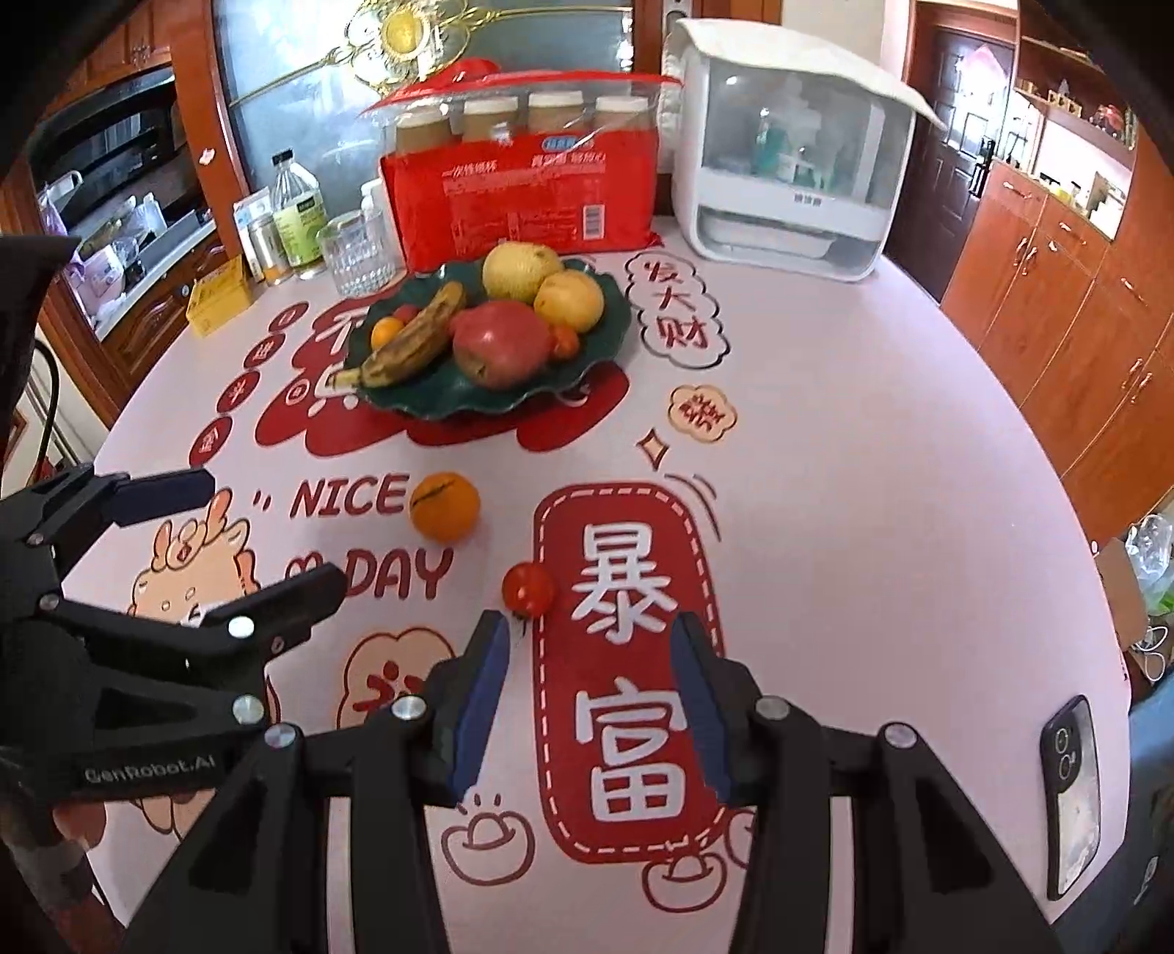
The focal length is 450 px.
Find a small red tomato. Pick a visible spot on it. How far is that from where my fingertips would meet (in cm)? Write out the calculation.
Where the fingertips would meet: pixel (592, 628), depth ≈ 12.9 cm
Small red tomato: pixel (527, 588), depth ≈ 21.1 cm
Forward = object depth - fingertip depth = 21.1 - 12.9 = 8.2 cm
Right of the fingertips ≈ -3.0 cm
Down from the fingertips ≈ 0.3 cm
Distance = √(forward² + right² + down²) = √(8.2² + (-3.0)² + 0.3²) = 8.7 cm
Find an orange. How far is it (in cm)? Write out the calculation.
Pixel: (446, 505)
Edge pixels: (428, 538), (460, 475)
Size in the image = √((460 - 428)² + (538 - 475)²) = 71 px
Actual size ≈ 3.8 cm
Distance from the camera = focal length · actual size / size in the image = 450 · 3.8 / 71 = 24.1 cm
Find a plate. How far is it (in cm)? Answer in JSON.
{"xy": [438, 392], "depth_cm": 31.0}
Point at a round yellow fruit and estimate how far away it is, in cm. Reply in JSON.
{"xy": [569, 299], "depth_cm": 31.1}
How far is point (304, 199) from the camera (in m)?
0.394
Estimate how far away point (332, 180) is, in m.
0.446
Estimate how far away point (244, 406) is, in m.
0.330
